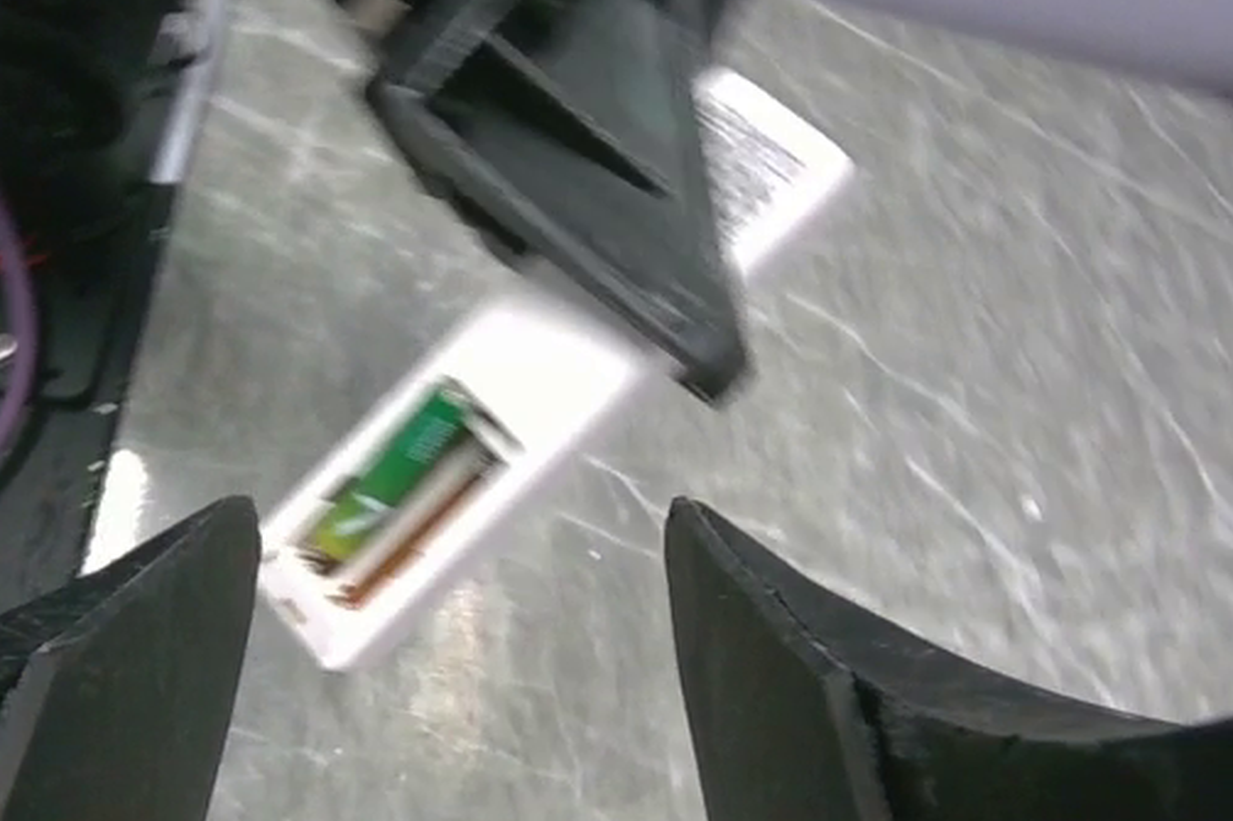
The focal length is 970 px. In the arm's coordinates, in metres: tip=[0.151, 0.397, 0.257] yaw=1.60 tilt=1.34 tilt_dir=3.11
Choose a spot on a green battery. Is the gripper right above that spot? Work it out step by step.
Green battery: at (366, 503)
Going straight down, the gripper lands at: (411, 607)
Error right in the image ≈ -0.010 m
Error up in the image ≈ 0.021 m
Image right, in the arm's axes = (cos(yaw), sin(yaw)) = (cos(1.60), sin(1.60)) = (-0.029, 1.000)
Image up, in the arm's axes = (-sin(yaw), cos(yaw)) = (-1.000, -0.029)
Move = error right × image right + error up × image up = -0.010 × (-0.029, 1.000) + 0.021 × (-1.000, -0.029) = (-0.021, -0.011) m
Target = tip + move = (0.151, 0.397) + (-0.021, -0.011) = (0.130, 0.386) m
Distance to move = √((-0.021)² + (-0.011)²) = 0.024 m
Lined up (within 0.02 m)? 0.024 ≥ 0.02, so no
